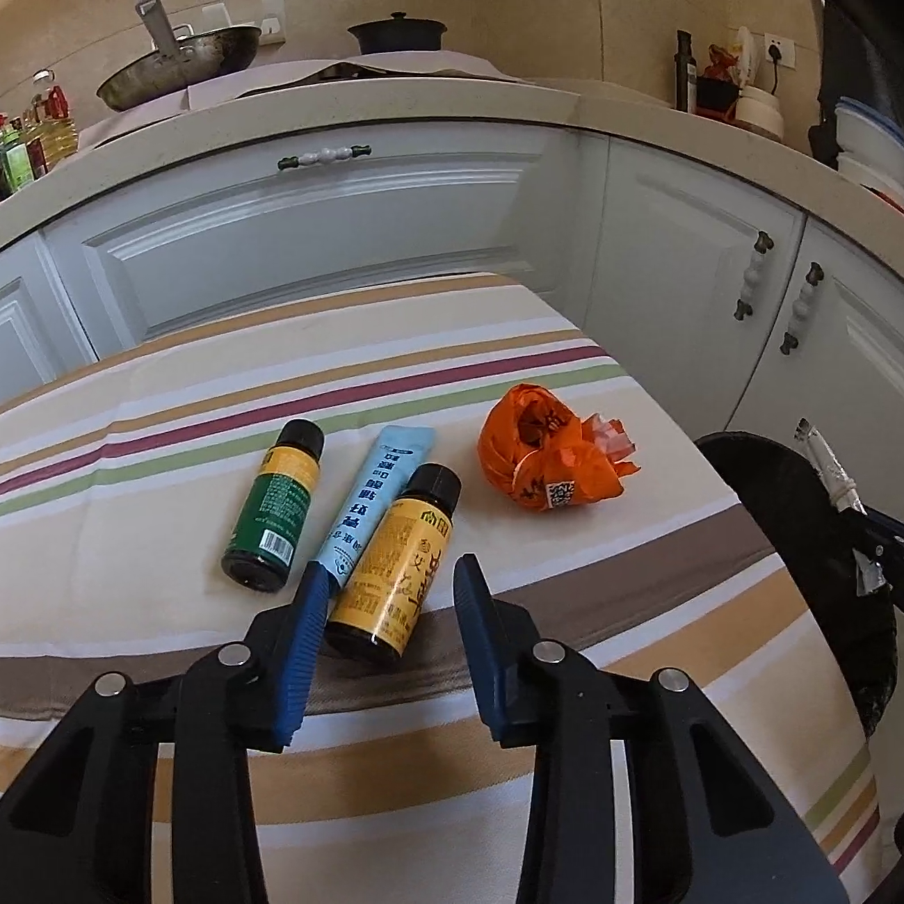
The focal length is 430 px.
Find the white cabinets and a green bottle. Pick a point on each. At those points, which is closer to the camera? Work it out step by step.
White cabinets: pixel (314, 229), depth ≈ 51.4 cm
Green bottle: pixel (273, 507), depth ≈ 14.2 cm
Compare the depths: 14.2 < 51.4
Answer: green bottle
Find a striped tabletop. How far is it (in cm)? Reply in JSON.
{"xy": [36, 556], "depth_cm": 15.5}
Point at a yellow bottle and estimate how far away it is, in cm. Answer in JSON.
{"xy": [395, 562], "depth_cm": 12.3}
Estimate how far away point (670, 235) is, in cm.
43.0
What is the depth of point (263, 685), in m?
0.07
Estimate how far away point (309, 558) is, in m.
0.15
